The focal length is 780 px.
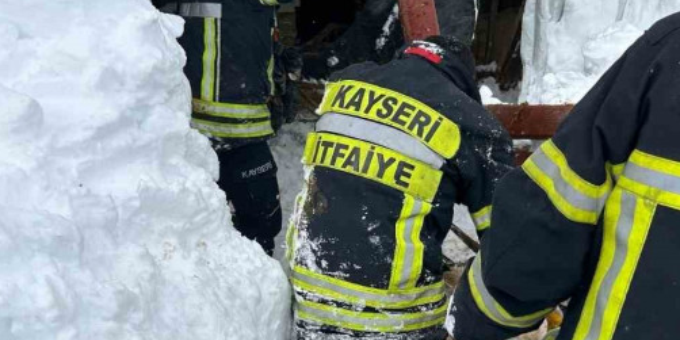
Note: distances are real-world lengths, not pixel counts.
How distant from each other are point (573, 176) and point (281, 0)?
2.71m

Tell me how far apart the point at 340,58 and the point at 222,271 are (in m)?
3.12

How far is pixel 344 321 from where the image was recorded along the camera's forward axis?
108 inches

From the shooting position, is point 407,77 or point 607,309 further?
point 407,77

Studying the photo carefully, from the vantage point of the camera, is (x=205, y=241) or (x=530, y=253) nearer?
(x=530, y=253)

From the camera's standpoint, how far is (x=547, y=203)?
1.50 metres

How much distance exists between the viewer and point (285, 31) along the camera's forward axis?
6.63 meters

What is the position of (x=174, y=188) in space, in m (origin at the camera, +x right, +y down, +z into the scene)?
(-0.55, 0.06, 2.63)

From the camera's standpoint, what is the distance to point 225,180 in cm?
430

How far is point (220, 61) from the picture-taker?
13.1 ft

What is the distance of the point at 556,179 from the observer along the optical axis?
1.49m

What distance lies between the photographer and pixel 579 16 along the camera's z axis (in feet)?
17.5

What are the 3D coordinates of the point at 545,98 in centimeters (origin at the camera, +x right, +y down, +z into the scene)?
(137, -48, 519)

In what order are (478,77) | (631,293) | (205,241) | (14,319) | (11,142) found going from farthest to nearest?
(478,77) > (205,241) > (11,142) > (14,319) > (631,293)

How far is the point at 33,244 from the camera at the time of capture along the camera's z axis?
6.71 ft

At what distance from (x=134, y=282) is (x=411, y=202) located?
925 millimetres

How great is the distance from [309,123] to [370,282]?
3.05 metres

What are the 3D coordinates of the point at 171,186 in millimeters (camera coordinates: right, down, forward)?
(-563, 55, 2635)

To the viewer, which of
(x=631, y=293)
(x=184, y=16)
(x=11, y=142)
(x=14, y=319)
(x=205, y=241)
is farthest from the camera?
(x=184, y=16)

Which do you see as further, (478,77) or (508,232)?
(478,77)

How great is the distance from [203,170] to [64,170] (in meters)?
0.67

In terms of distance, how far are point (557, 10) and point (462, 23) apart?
70 centimetres

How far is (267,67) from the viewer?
418cm
